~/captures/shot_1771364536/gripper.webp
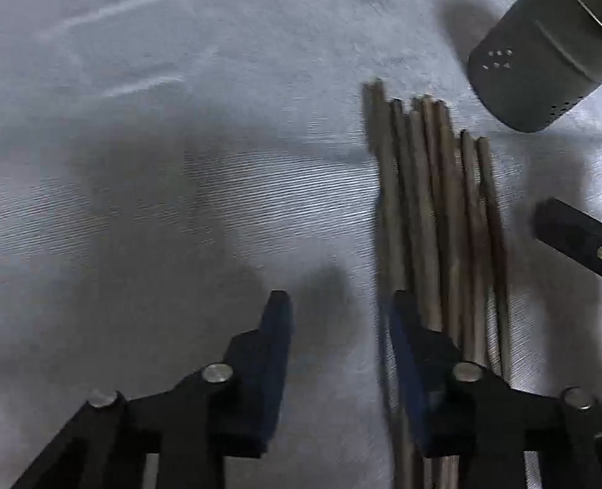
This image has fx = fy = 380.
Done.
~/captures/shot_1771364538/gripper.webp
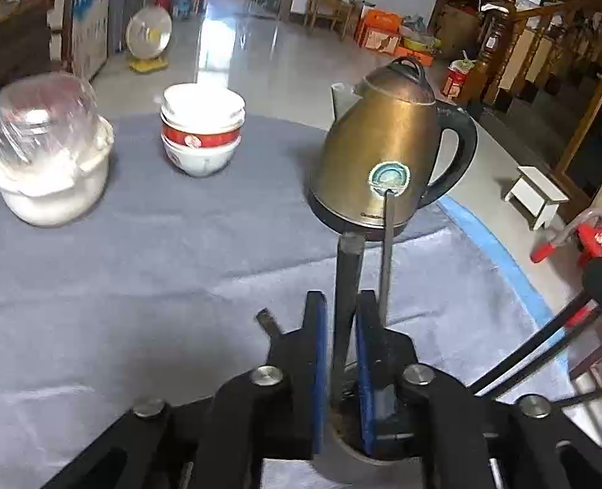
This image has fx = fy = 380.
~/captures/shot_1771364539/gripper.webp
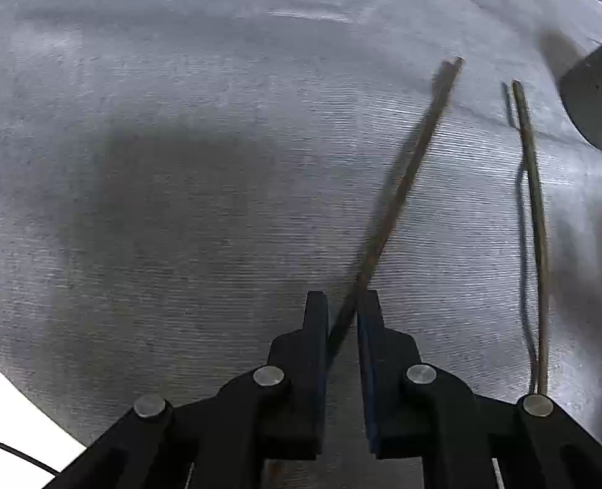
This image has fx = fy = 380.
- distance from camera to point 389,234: 6.4 inches
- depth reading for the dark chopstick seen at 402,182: 6.7 inches
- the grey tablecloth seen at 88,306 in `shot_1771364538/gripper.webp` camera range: 14.0 inches
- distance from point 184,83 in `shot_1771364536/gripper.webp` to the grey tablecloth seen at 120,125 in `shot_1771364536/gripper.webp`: 1.7 inches
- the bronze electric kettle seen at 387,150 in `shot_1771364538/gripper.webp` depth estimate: 17.2 inches
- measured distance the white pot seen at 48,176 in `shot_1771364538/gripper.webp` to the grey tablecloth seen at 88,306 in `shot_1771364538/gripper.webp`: 5.8 inches
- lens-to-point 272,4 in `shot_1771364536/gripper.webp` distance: 8.7 inches
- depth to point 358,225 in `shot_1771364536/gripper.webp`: 7.6 inches
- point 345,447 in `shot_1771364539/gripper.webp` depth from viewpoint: 5.3 inches
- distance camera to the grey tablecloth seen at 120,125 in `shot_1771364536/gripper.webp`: 7.2 inches
